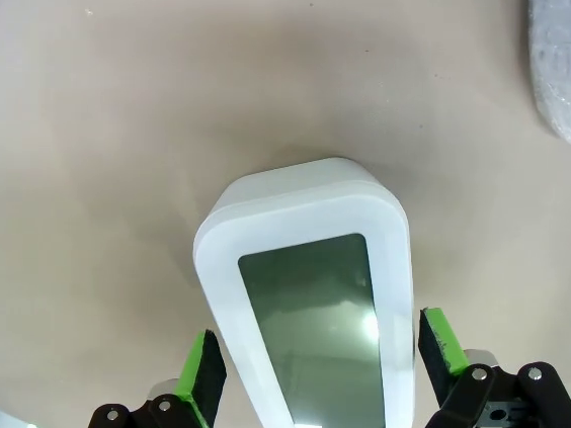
Q: How far is the surface at x=356, y=323 from where the picture was taken?
A: 12.4 centimetres
Q: Which object has the greater depth, the surface at x=205, y=98 or the surface at x=358, y=266?
A: the surface at x=205, y=98
Q: distance the surface at x=358, y=266 and the surface at x=411, y=350
A: 4.7 centimetres
